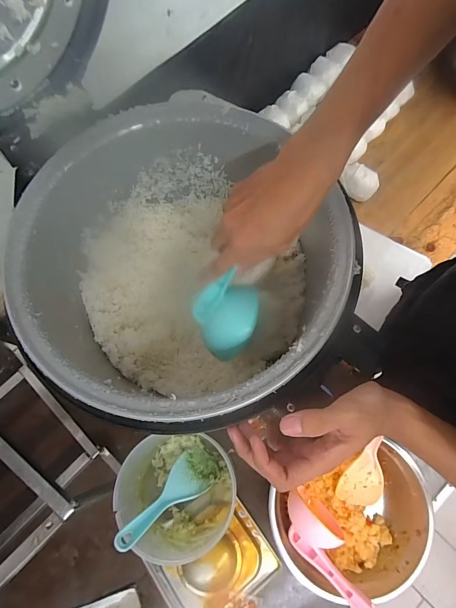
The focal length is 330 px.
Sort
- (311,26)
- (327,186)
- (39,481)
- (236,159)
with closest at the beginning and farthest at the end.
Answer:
(327,186) < (39,481) < (236,159) < (311,26)

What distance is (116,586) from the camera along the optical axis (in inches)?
19.91

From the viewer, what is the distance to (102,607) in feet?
1.626

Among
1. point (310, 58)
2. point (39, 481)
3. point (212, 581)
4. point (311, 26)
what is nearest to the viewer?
point (39, 481)

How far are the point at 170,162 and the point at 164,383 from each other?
310mm

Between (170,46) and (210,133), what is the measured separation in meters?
0.306

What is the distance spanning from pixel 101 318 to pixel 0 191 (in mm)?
253

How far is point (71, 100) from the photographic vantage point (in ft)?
1.229

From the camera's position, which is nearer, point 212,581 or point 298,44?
point 212,581

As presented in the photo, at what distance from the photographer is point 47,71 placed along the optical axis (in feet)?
1.187

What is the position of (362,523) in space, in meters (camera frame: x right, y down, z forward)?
(0.214, 0.351, 0.504)

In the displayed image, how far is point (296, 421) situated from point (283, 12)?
75.9 centimetres

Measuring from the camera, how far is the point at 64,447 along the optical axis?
0.574 meters

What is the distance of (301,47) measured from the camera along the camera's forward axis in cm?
76.7

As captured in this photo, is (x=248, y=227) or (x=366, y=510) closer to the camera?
(x=248, y=227)

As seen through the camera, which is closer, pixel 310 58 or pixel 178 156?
pixel 178 156

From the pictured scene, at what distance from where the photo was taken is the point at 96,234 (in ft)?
1.547

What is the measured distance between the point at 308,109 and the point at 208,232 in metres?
0.527

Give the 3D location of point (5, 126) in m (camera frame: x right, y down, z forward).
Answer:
(-0.231, -0.183, 0.357)

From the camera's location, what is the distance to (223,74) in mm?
703

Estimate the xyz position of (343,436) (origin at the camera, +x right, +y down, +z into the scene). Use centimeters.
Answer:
(10.0, 11.4, 27.6)

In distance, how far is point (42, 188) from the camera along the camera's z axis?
374mm

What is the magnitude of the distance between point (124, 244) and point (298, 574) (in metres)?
0.541
